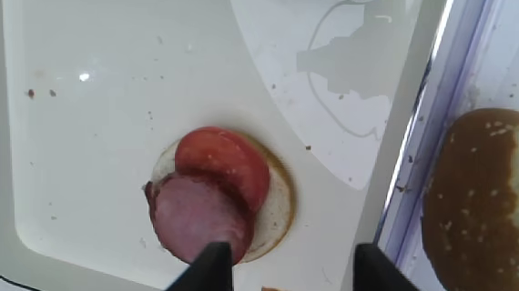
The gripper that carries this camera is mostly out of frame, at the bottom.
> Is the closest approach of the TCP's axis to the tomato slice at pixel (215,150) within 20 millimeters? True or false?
false
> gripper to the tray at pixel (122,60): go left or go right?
left
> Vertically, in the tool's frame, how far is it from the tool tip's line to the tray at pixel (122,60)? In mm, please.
up: 30 millimeters
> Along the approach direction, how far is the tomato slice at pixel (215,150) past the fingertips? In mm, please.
124 millimeters
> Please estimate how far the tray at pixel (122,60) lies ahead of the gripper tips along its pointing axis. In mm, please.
162 millimeters
